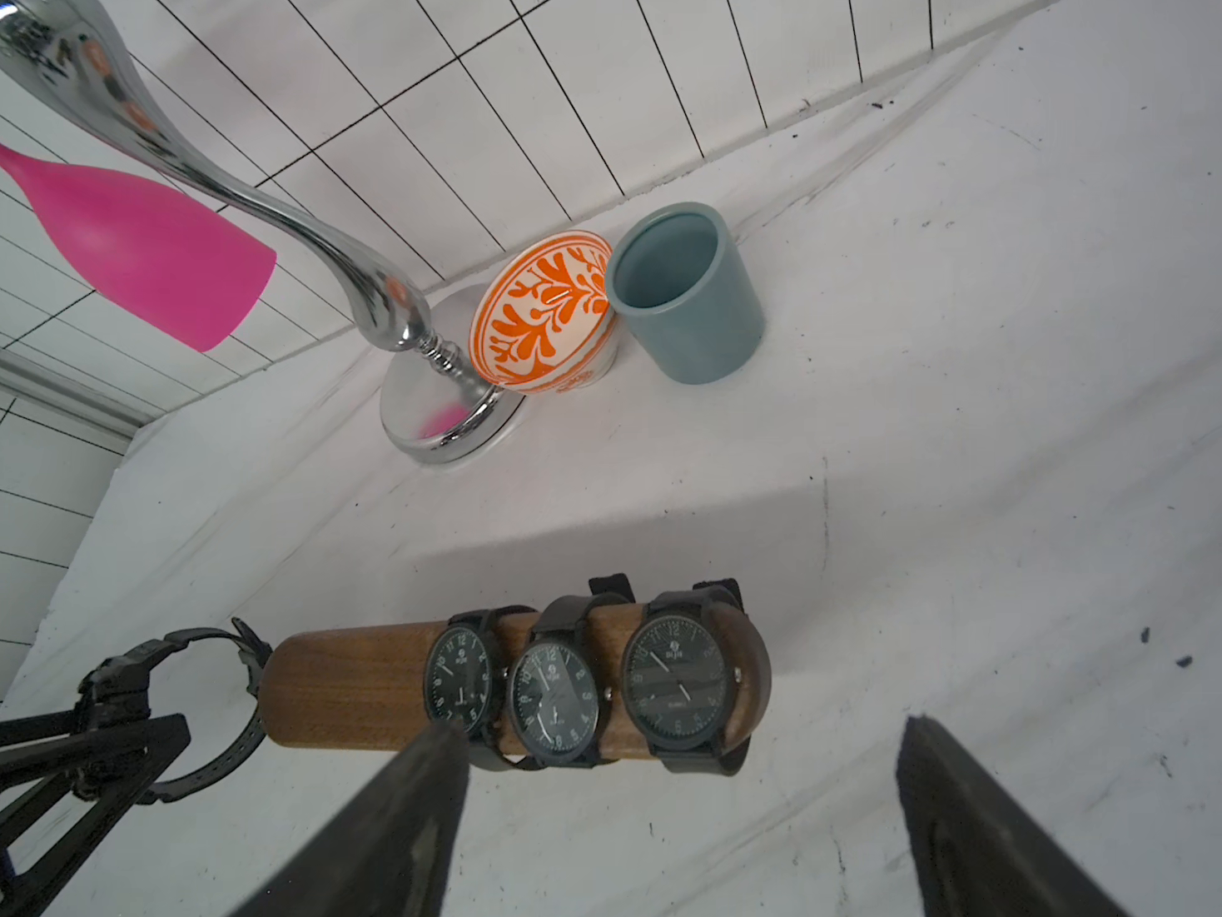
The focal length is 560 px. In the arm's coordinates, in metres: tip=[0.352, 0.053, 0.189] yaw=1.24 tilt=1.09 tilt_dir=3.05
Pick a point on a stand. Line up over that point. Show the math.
Stand: pixel (354, 681)
Where the gripper would land: (860, 796)
Offset right in the image ≈ -0.206 m
Offset up in the image ≈ 0.039 m
Image right, in the arm's axes = (cos(yaw), sin(yaw)) = (cos(1.24), sin(1.24)) = (0.325, 0.946)
Image up, in the arm's axes = (-sin(yaw), cos(yaw)) = (-0.946, 0.325)
Move = offset right * image right + offset up * image up = -0.206 * (0.325, 0.946) + 0.039 * (-0.946, 0.325) = (-0.104, -0.182) m
Target = tip + move = (0.352, 0.053) + (-0.104, -0.182) = (0.248, -0.129) m
Length of the move = sqrt((-0.104)^2 + (-0.182)^2) = 0.210 m
Lined up before the move (within 0.02 m)? 0.210 >= 0.02, so no
